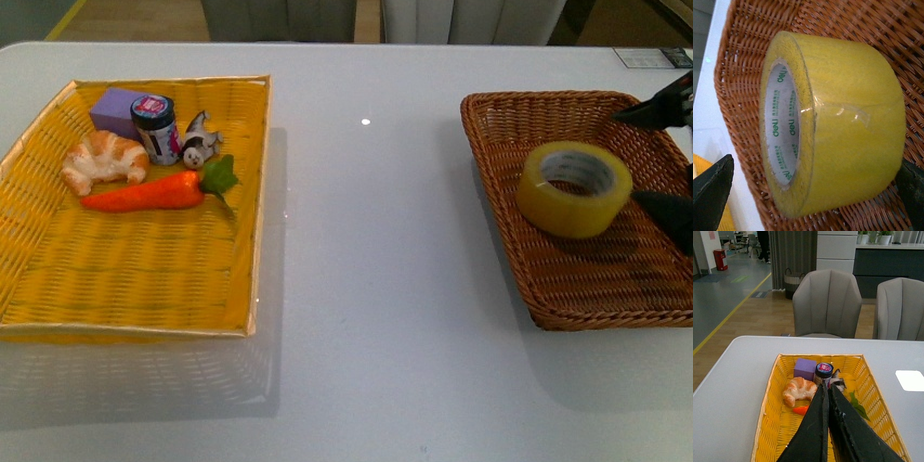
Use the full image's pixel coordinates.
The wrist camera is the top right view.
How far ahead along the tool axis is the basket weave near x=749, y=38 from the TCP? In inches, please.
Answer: 6.1 inches.
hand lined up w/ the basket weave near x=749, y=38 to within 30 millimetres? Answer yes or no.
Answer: No.
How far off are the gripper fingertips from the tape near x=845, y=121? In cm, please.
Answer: 3.7 centimetres.
